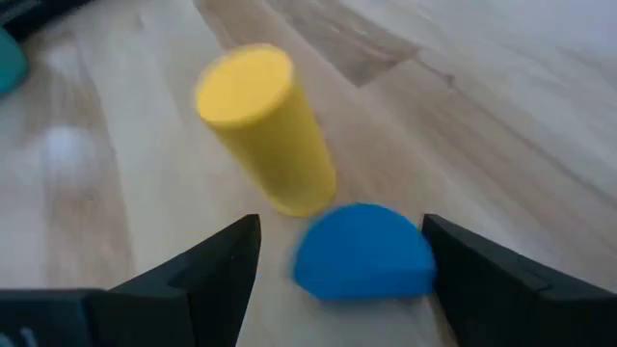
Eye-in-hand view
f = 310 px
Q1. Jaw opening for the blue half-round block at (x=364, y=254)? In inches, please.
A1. Roughly 1 inch.

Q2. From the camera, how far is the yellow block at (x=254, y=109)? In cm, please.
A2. Roughly 8 centimeters.

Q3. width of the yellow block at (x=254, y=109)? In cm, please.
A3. Roughly 3 centimeters.

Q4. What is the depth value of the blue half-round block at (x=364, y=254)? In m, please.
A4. Roughly 0.09 meters.

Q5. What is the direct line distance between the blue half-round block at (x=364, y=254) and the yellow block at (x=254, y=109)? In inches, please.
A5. Roughly 2 inches.

